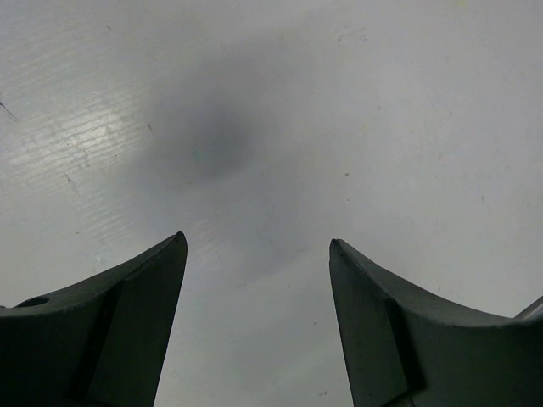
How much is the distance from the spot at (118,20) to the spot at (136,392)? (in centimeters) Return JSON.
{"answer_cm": 21.6}
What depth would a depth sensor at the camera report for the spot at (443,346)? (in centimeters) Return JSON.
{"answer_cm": 5.3}
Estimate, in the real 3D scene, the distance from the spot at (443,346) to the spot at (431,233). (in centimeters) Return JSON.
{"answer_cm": 31.6}
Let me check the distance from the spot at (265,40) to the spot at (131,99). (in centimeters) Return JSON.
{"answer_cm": 10.6}
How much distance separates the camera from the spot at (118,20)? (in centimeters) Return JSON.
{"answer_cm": 21.1}
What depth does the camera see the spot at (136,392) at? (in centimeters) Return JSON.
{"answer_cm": 9.7}
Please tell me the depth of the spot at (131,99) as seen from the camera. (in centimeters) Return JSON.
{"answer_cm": 22.4}
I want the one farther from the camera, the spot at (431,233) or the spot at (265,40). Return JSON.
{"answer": "spot at (431,233)"}
